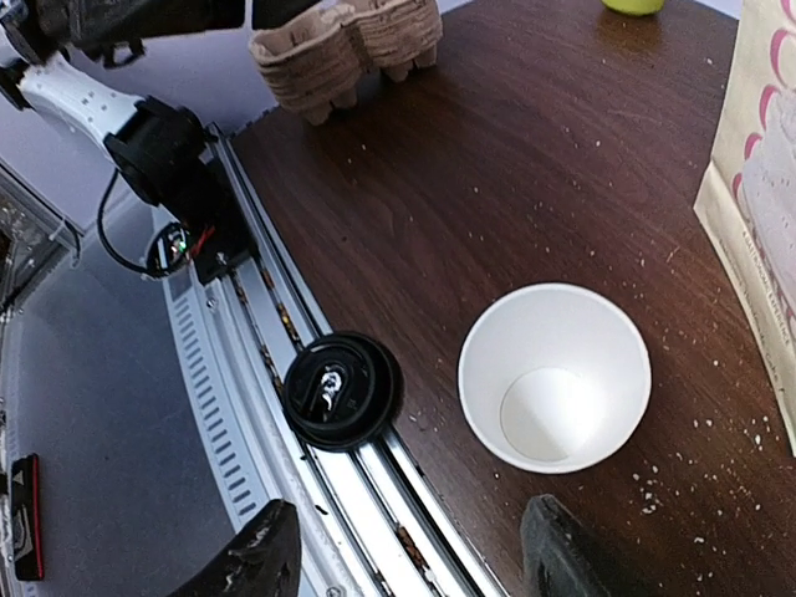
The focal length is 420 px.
Prompt: The black plastic lid left of the hand? Answer yes or no.
Response: Yes.

Prompt: one word, left or right: which side of the cup is the black plastic lid on in the picture?
Response: left

Prompt: If we drive the gripper forward 10 inches, do the fingertips go past the point where they'd be even with the cup? Answer yes or no.
Response: Yes.

